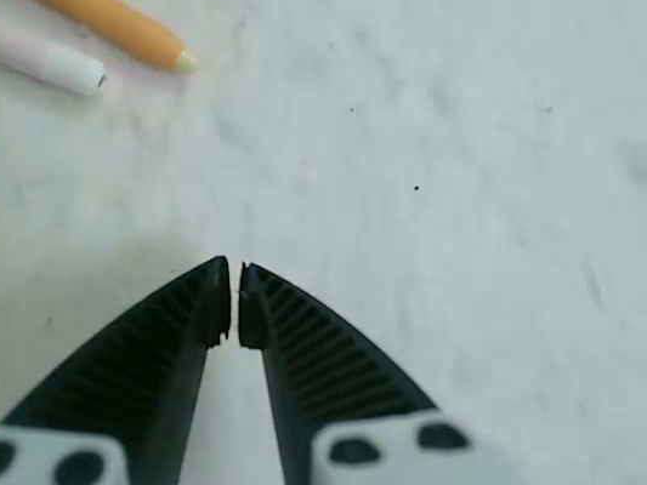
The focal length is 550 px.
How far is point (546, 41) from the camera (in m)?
0.18
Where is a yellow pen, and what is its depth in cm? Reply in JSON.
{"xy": [90, 3], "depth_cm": 16.2}
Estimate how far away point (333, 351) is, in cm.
10.1
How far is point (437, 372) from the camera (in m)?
0.15
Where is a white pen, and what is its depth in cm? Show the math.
Position in the image: (22, 51)
Edges: (13, 70), (31, 26)
Span in pixels = √((31 − 13)² + (70 − 26)²) = 48 px
Actual span ≈ 1.4 cm
Depth = focal length × actual span / span in pixels = 550 × 1.4 / 48 = 16.0 cm
